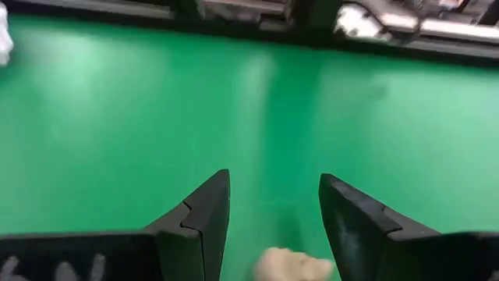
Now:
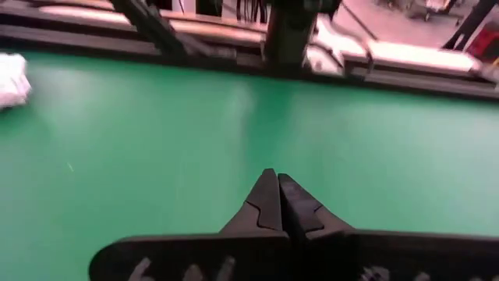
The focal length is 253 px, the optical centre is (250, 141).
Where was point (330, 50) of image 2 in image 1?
[367, 13]
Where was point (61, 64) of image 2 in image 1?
[58, 29]
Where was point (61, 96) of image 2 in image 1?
[56, 60]
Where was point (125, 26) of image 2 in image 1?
out of view
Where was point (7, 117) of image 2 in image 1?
out of view
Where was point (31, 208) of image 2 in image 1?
out of view
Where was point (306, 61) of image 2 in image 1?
[339, 26]
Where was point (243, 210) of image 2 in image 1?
on the gripper
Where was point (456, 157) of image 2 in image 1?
out of view
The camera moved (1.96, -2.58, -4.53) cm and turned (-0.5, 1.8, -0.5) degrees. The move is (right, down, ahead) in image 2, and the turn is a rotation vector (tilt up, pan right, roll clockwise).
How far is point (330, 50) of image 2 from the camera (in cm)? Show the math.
Match in image 1: (367, 13)
Lens distortion: small
Without the rotation = (367, 13) rotated by (0.5, -1.8, 0.5) degrees = (359, 13)
Shift in y = 13 - 50 = -37 px
Pixels from centre = 13 - 141 = -128 px
Depth = (focal length * move down - pixels from centre * move ahead) / shift = (253 * (-2.58) - (-128) * (-4.53)) / (-37) = (-652.74 - 579.84) / (-37) = -1232.58 / (-37) = 33.3 cm
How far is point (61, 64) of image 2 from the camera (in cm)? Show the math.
Match in image 1: (58, 29)
Lens distortion: small
Without the rotation = (58, 29) rotated by (0.5, -1.8, 0.5) degrees = (45, 22)
Shift in y = 22 - 64 = -42 px
Pixels from centre = 22 - 141 = -119 px
Depth = (focal length * move down - pixels from centre * move ahead) / shift = (253 * (-2.58) - (-119) * (-4.53)) / (-42) = (-652.74 - 539.07) / (-42) = -1191.81 / (-42) = 28.4 cm
